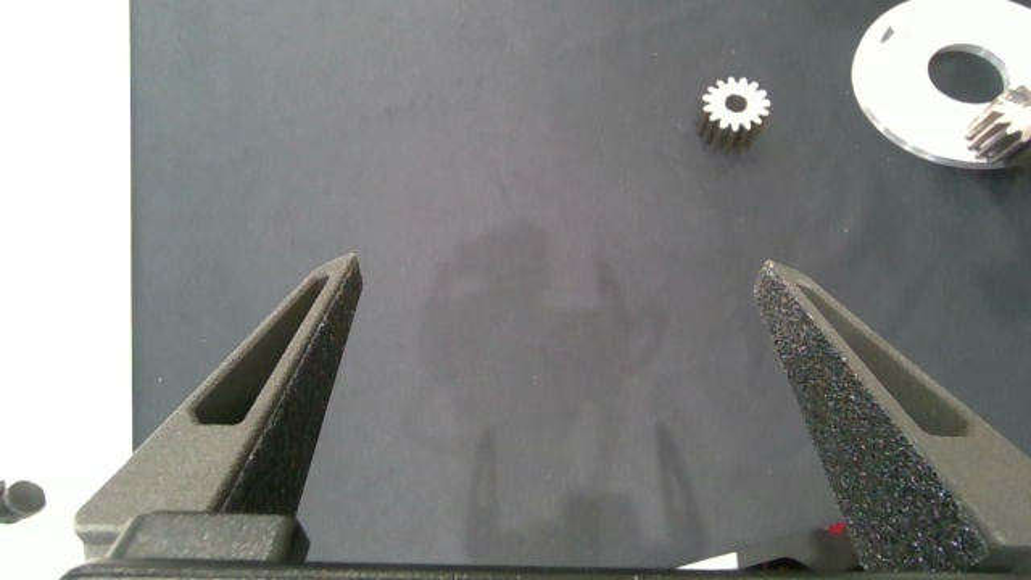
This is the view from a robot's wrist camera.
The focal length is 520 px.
How much is the width of the gear at [735, 110]?
Answer:
Around 3.8 cm.
